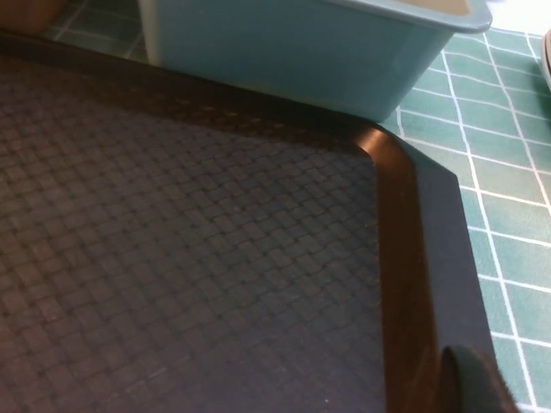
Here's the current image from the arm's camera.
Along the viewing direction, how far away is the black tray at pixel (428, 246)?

Around 0.274 meters.

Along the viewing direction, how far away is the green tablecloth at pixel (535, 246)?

Around 0.353 meters.

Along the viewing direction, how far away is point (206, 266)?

Around 0.279 meters.

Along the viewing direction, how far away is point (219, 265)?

Around 0.281 meters.

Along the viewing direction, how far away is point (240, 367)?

Around 0.241 meters.

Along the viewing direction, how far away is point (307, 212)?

Around 0.324 meters.

